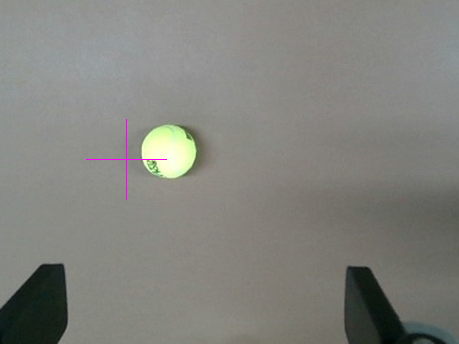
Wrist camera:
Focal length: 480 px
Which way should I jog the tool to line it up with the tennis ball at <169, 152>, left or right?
left
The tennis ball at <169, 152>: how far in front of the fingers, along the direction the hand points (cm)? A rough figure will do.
around 42 cm
